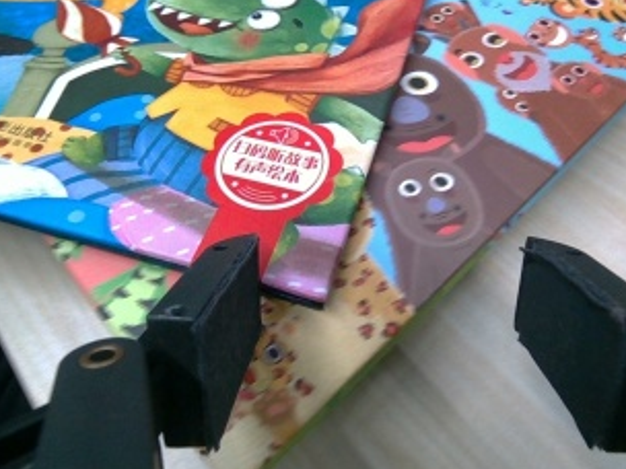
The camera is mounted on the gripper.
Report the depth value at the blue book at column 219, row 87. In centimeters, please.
14.6
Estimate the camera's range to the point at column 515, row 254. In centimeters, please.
14.4
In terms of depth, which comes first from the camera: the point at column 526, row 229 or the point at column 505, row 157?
point at column 505, row 157
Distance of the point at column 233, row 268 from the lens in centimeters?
8.2
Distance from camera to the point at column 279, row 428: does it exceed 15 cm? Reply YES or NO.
NO
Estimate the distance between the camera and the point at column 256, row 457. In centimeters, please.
9.5
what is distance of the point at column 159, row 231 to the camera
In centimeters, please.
10.9
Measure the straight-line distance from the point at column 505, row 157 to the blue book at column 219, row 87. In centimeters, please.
9.1
